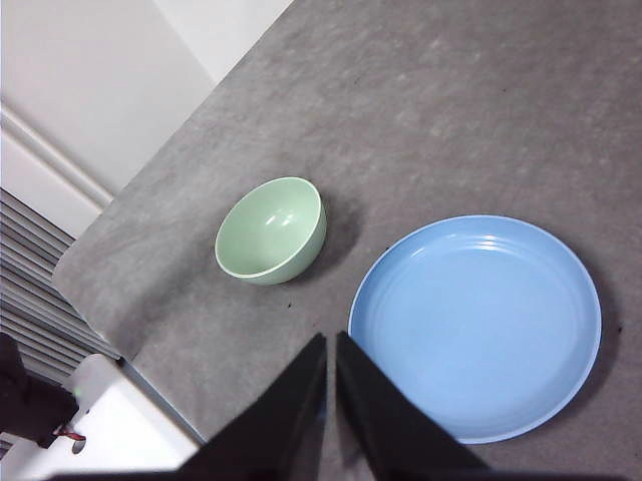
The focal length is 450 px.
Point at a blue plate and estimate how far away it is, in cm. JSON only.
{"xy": [475, 313], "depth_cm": 38.7}
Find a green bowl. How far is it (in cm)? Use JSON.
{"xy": [271, 235], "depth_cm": 55.7}
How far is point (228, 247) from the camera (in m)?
0.532
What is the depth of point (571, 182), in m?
0.423
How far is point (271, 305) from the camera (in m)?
0.498
